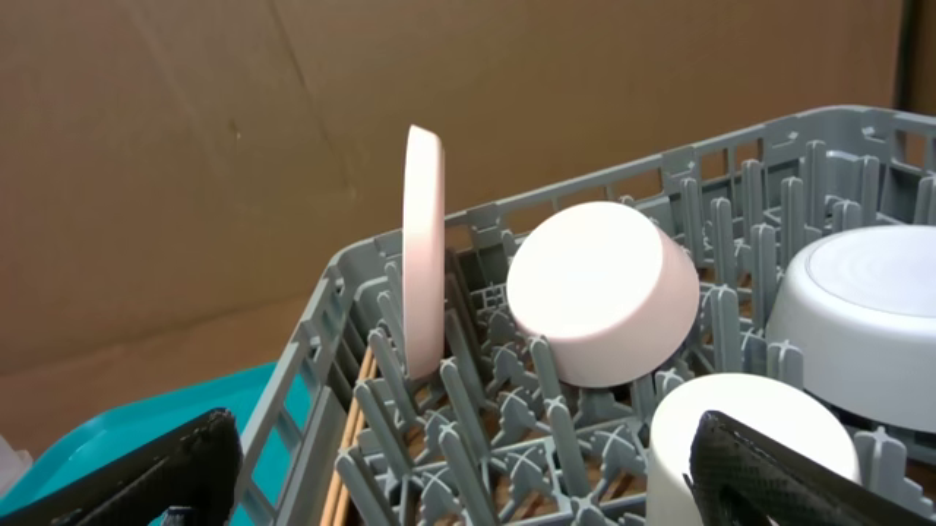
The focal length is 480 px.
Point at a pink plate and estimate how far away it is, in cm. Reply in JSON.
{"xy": [424, 250], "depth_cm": 26.7}
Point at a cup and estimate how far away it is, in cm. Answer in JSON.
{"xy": [805, 417], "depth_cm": 14.9}
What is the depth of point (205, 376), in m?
0.533
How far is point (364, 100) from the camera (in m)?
0.548
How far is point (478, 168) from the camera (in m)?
0.585
